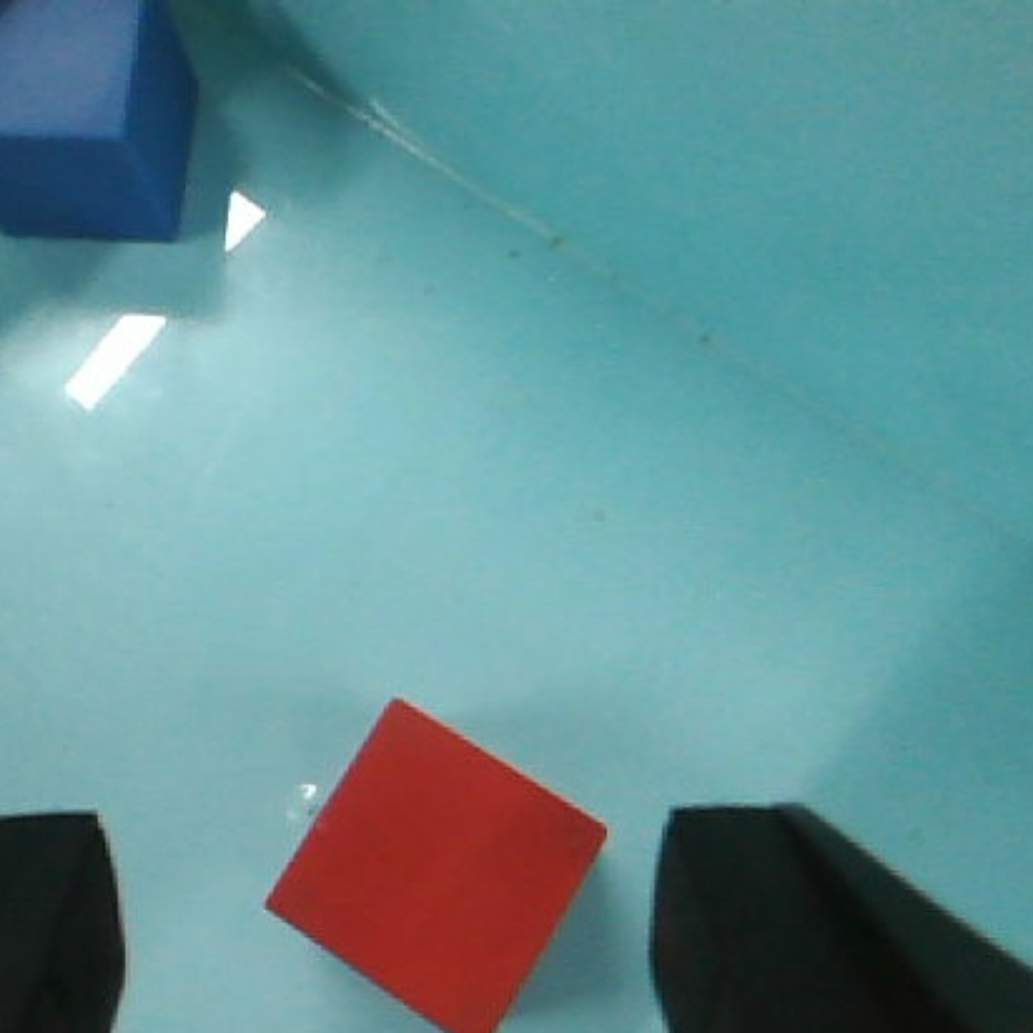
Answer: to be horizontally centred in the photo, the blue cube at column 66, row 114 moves right.
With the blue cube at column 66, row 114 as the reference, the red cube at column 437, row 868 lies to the right in the picture.
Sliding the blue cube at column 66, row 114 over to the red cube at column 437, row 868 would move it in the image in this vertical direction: down.
